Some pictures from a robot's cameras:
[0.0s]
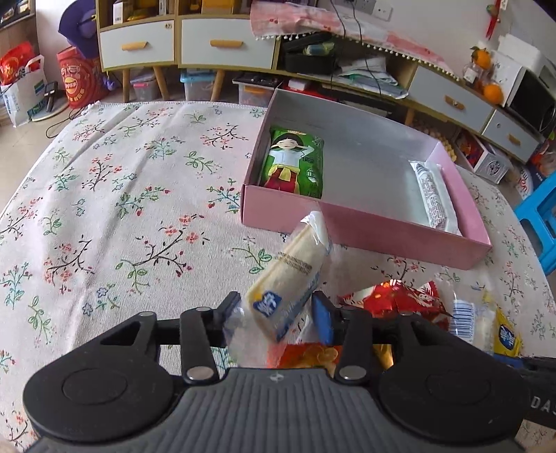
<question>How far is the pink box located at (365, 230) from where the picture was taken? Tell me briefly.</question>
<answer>Approximately 20.1 cm.</answer>
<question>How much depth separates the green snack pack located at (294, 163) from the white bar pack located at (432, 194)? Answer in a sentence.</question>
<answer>The white bar pack located at (432, 194) is 5.1 cm farther back.</answer>
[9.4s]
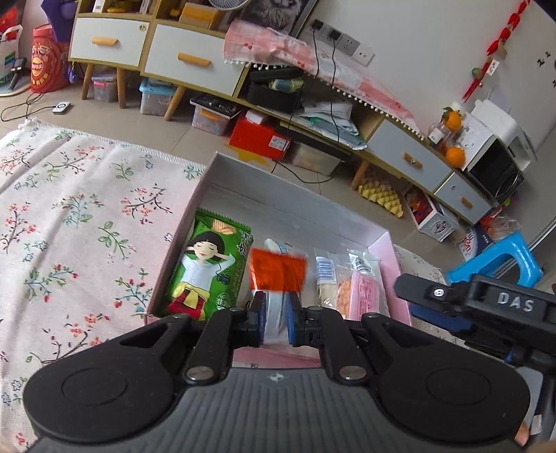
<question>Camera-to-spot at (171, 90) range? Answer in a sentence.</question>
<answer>Its depth is about 83.5 cm.</answer>
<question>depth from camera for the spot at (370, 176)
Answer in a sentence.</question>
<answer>It's roughly 125.6 cm from the lens.</answer>
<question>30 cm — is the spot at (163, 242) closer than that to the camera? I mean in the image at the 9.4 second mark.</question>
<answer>Yes.</answer>
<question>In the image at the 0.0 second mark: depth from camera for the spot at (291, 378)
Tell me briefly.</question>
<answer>5.9 cm.</answer>
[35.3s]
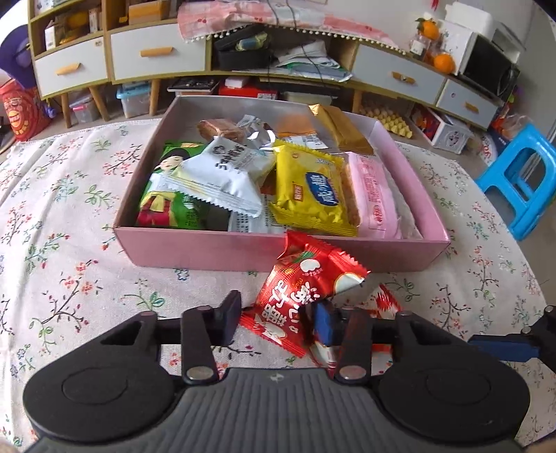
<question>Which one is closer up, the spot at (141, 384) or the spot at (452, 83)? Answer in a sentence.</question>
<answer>The spot at (141, 384) is closer to the camera.</answer>
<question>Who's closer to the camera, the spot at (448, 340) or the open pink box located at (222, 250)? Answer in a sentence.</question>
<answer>That's the spot at (448, 340).</answer>
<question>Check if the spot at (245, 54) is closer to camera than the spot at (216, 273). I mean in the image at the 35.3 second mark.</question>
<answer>No.</answer>
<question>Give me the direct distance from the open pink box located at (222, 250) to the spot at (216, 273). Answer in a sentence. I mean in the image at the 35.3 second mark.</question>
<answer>That's roughly 2.9 cm.</answer>
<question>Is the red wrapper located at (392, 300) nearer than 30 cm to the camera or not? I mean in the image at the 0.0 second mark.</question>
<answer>Yes.</answer>
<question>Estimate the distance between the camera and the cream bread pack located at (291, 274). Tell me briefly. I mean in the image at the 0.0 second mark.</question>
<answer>13.7 cm from the camera.</answer>
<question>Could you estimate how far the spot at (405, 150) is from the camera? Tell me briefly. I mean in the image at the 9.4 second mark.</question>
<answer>Roughly 95.9 cm.</answer>
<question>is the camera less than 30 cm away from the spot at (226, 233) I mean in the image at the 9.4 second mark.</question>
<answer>Yes.</answer>
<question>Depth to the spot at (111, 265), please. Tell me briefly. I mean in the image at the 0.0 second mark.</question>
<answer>Around 17.4 cm.</answer>
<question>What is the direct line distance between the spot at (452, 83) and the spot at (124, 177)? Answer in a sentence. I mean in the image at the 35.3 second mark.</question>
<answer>I get 132.6 cm.</answer>
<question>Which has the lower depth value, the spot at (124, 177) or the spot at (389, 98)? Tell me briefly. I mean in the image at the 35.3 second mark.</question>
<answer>The spot at (124, 177), it seems.</answer>
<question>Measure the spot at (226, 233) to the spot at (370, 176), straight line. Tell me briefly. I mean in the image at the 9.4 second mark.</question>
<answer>Close to 121.1 cm.</answer>
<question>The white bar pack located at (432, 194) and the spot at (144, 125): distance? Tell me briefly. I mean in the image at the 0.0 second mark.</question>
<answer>36.8 cm</answer>
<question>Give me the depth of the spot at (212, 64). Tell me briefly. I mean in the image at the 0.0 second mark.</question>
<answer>Somewhere near 81.9 cm.</answer>
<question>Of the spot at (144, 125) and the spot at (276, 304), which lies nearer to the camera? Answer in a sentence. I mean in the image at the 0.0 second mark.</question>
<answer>The spot at (276, 304) is closer to the camera.</answer>
